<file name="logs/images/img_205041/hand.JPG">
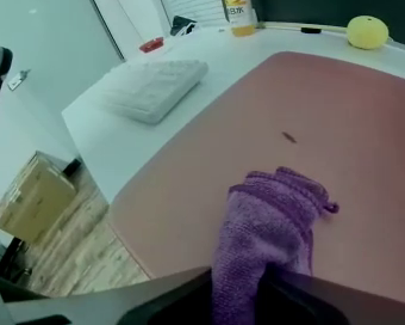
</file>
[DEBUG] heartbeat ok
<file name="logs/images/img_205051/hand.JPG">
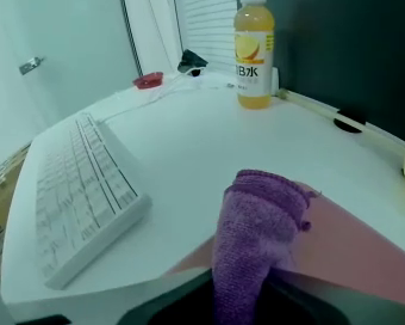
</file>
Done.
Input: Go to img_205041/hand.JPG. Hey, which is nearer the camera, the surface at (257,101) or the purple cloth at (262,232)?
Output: The purple cloth at (262,232).
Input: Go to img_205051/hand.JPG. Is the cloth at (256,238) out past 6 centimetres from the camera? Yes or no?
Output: Yes.
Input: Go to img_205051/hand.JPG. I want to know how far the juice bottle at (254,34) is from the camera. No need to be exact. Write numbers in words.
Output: Twenty-four centimetres.
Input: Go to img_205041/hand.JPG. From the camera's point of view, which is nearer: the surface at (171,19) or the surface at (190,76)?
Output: The surface at (190,76).
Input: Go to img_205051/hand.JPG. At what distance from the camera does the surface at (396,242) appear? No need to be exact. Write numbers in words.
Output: Ten centimetres.
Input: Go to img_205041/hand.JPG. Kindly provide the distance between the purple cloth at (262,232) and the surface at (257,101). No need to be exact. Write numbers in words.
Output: Nineteen centimetres.
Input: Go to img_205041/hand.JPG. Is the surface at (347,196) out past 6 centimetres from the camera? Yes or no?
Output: Yes.
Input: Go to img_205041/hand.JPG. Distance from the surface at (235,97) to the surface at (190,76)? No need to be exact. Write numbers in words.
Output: Nine centimetres.
